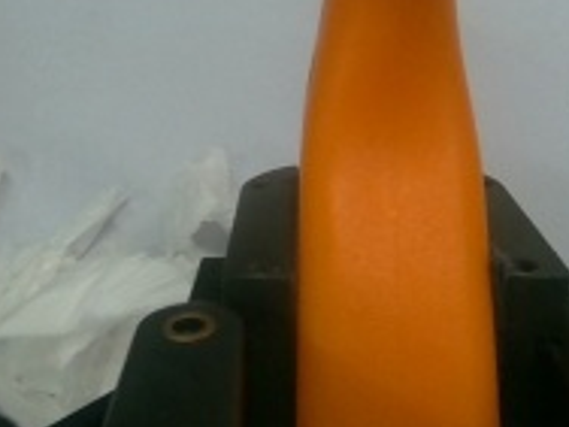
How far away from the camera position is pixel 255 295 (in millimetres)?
79

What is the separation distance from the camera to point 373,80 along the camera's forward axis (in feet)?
0.28

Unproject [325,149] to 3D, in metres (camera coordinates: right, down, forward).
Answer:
(0.005, -0.008, 0.085)

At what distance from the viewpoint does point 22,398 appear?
0.555 ft

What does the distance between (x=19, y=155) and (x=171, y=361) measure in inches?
8.50

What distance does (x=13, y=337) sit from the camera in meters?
0.16

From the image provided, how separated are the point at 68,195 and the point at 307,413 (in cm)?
19.1

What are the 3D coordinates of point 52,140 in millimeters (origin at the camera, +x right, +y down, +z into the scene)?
(-90, -29, 259)

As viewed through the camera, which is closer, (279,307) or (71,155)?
(279,307)

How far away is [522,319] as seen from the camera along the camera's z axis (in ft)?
0.25

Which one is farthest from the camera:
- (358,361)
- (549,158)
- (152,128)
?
(152,128)

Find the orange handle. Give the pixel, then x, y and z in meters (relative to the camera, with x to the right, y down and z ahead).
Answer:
[394,277], at (0.013, 0.007, 0.077)

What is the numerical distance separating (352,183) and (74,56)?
232 millimetres

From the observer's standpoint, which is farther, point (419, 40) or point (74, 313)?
point (74, 313)

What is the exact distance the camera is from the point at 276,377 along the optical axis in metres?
0.08

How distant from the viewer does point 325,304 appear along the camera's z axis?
0.08m

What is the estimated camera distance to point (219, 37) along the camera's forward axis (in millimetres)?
269

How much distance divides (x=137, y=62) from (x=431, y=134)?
211 millimetres
